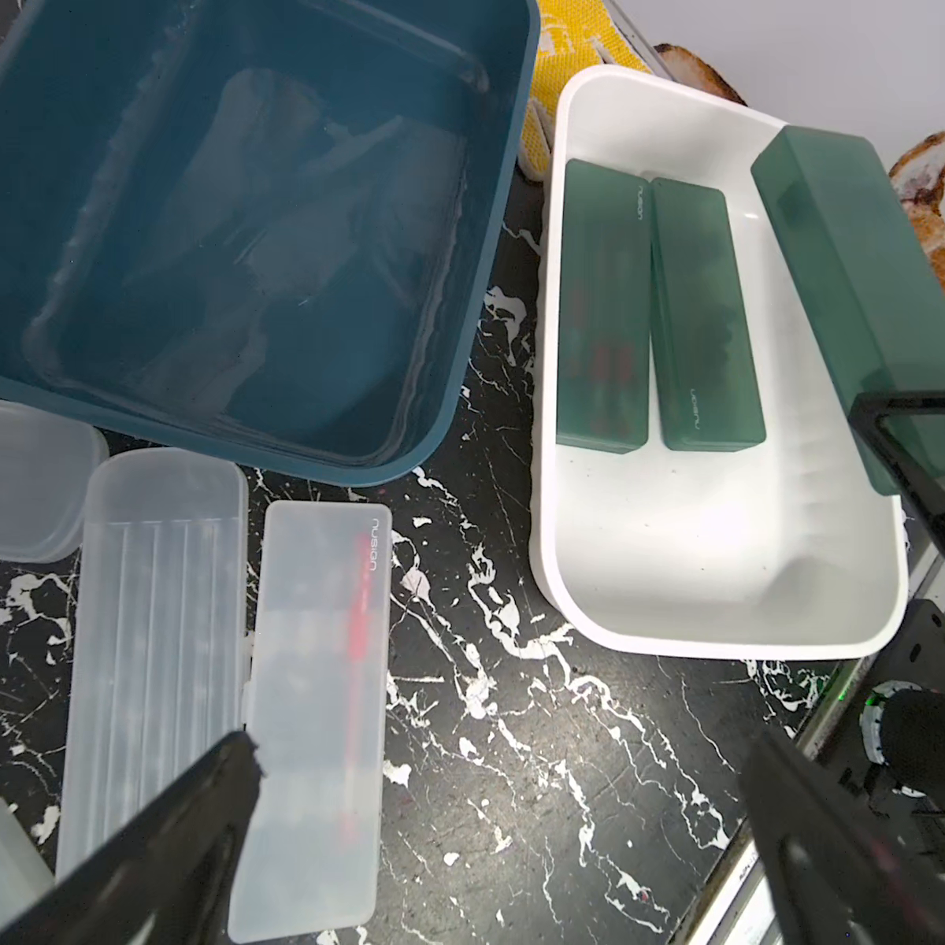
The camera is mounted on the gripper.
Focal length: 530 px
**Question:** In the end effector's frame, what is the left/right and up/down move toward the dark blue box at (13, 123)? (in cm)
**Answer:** 24.0 centimeters left, then 10.9 centimeters up

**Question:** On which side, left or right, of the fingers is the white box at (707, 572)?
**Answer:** Right

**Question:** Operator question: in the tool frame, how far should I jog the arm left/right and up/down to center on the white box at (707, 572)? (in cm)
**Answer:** 14.1 centimeters right, then 14.5 centimeters down

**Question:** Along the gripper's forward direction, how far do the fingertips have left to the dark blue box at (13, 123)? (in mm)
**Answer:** 236 millimeters

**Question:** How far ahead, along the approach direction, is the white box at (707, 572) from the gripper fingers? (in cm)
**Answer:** 23.5 centimeters

